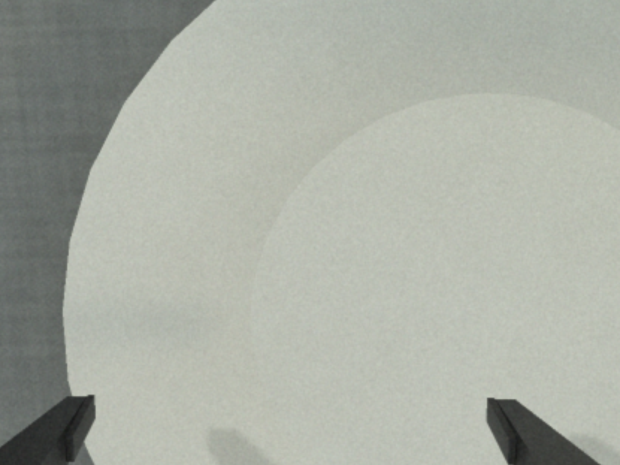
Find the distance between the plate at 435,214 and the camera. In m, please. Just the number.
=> 0.182
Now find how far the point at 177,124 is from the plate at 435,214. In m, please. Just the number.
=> 0.055
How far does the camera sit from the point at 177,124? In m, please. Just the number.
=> 0.168
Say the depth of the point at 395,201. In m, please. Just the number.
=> 0.181
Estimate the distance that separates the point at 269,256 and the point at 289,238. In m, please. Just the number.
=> 0.006
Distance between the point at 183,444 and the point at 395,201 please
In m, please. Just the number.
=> 0.067
